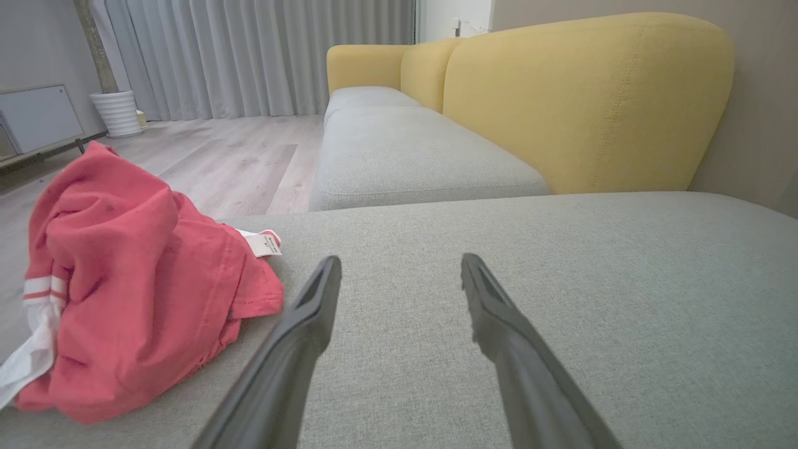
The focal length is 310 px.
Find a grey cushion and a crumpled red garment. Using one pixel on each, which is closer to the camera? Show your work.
Grey cushion: pixel (592, 267), depth ~ 32.1 cm
Crumpled red garment: pixel (131, 294), depth ~ 18.3 cm
Compare the depths: 18.3 < 32.1
Closer: crumpled red garment
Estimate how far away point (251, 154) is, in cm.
207.6
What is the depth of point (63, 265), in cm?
20.2
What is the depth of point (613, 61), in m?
0.58
